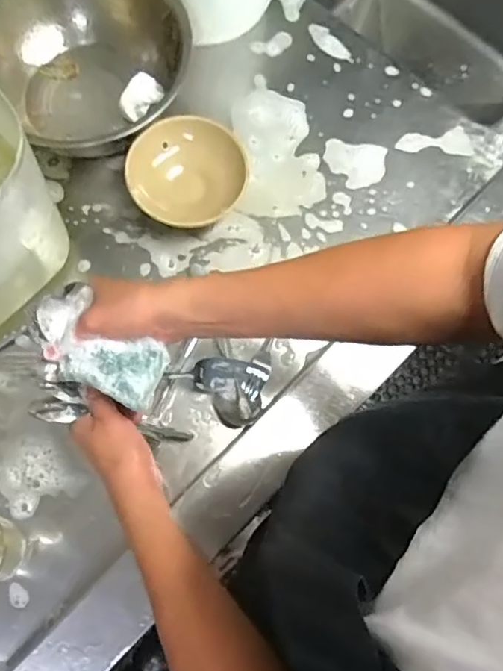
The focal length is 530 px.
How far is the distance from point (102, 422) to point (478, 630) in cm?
36.8

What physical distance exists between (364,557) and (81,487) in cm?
36.4

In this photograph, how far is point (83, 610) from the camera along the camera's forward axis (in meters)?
0.49

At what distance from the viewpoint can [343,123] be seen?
0.76 m

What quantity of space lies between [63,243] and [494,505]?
541 millimetres

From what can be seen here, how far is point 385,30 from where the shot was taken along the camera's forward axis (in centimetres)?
125.0

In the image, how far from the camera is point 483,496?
27.4 centimetres

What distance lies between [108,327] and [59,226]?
204 millimetres

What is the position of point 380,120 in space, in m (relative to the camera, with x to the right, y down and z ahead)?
(0.165, -0.272, 0.764)

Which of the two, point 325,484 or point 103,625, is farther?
point 103,625

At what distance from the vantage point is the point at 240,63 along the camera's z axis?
2.585 ft

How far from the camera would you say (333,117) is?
2.502ft

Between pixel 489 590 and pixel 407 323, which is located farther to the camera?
pixel 407 323

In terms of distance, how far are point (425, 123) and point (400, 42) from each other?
59.1 centimetres

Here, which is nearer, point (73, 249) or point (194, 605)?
point (194, 605)

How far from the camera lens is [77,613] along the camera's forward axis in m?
0.49

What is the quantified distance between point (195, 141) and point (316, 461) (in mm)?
463

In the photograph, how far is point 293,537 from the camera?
12.84 inches

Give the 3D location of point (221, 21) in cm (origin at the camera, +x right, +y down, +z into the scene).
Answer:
(-4.7, -42.3, 80.9)

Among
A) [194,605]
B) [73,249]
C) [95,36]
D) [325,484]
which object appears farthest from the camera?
[95,36]

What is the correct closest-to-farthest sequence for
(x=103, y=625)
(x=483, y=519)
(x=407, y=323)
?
1. (x=483, y=519)
2. (x=407, y=323)
3. (x=103, y=625)

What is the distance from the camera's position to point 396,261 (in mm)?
416

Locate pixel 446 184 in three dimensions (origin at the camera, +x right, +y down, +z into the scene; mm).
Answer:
(246, -183, 736)
